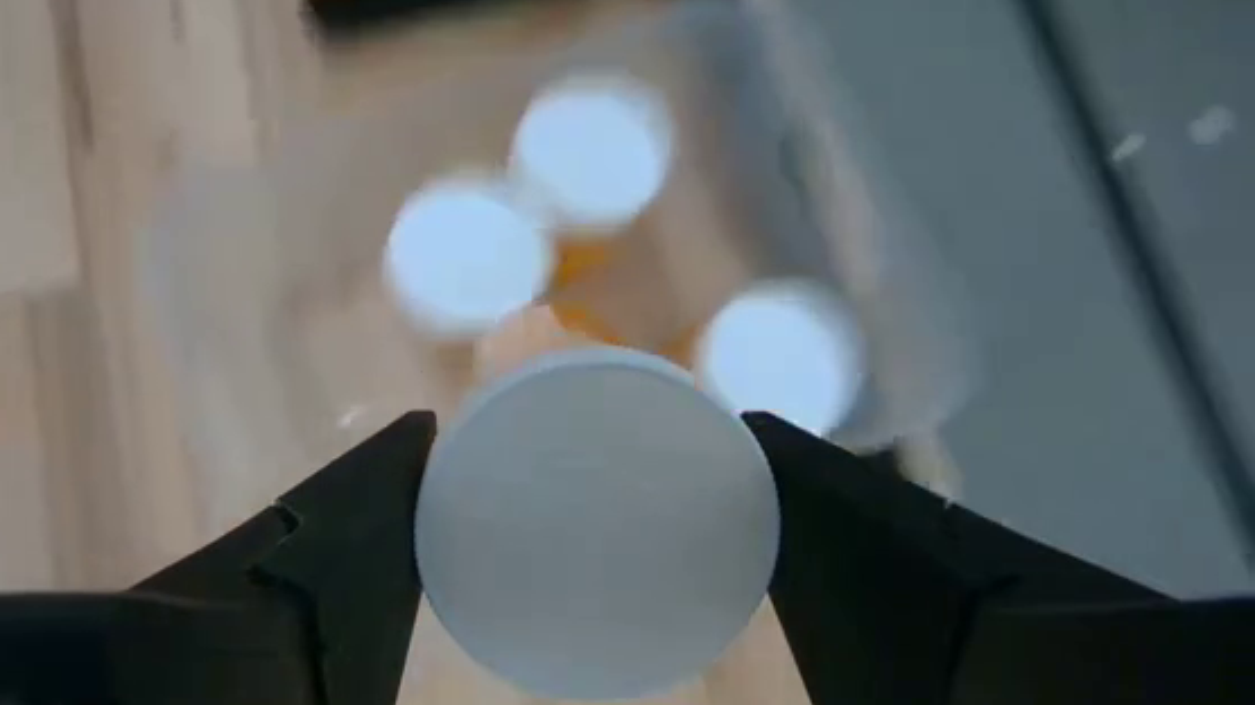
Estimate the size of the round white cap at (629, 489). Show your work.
Physical span ~ 4.1 cm
Opposite edges: (477, 658), (712, 398)
Span in pixels = sqrt((712 - 477)**2 + (658 - 398)**2) = 350 px
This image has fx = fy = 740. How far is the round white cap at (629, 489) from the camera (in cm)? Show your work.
Distance = focal length * physical span / span in pixels = 740 * 4.1 / 350 = 8.7 cm
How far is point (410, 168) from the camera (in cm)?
28.1
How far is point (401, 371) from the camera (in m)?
0.265
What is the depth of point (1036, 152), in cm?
128.3
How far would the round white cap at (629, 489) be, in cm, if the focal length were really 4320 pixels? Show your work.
Distance = focal length * physical span / span in pixels = 4320 * 4.1 / 350 = 50.6 cm
